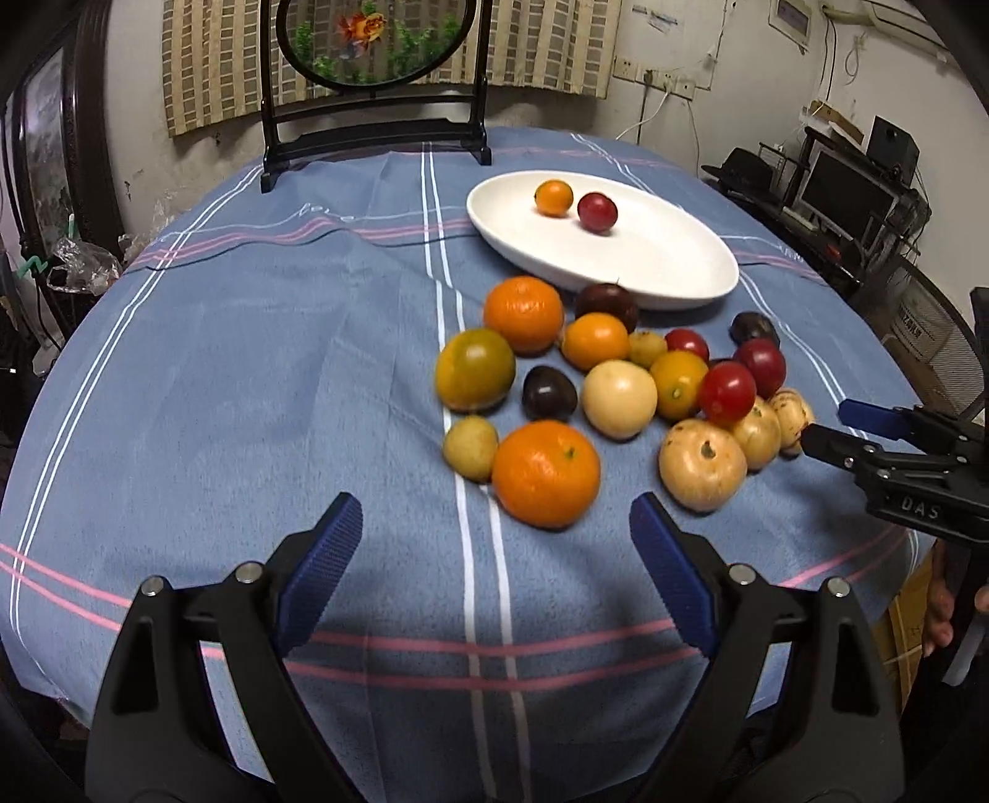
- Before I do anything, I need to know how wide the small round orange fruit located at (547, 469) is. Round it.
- 4 centimeters
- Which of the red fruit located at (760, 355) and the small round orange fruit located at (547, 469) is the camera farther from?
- the red fruit
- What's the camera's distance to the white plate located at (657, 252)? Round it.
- 33 centimeters
